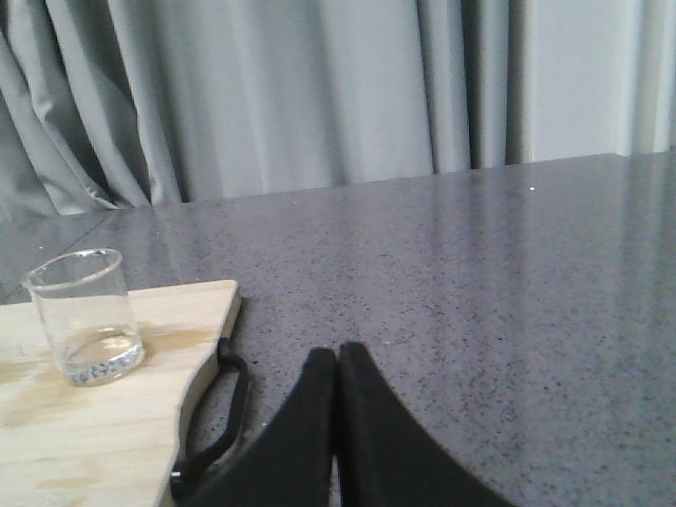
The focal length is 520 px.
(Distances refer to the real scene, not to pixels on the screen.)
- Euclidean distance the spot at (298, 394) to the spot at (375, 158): 62.5 cm
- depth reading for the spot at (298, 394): 9.1 cm
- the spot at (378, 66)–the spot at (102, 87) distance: 33.8 cm
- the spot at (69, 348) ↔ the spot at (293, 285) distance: 17.4 cm
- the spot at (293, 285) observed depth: 41.0 cm
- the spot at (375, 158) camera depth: 69.8 cm
